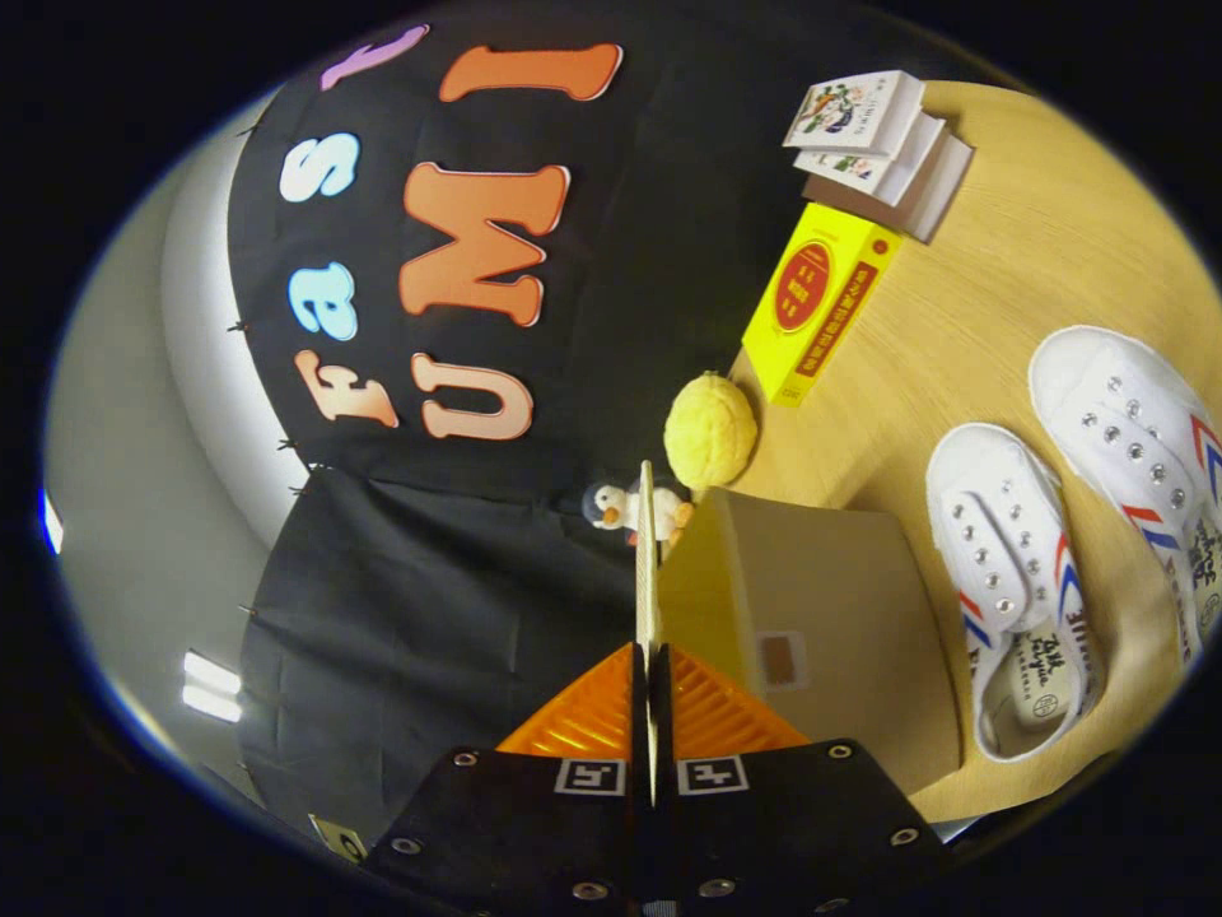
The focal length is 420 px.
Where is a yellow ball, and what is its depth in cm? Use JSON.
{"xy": [710, 431], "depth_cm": 57.2}
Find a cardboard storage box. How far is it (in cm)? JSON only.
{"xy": [825, 611], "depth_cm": 20.9}
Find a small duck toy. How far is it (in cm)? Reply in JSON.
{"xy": [621, 507], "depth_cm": 81.1}
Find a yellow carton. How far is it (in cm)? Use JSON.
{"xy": [819, 299], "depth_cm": 40.9}
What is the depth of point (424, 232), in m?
0.585
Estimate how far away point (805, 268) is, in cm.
44.3
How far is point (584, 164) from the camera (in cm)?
50.3
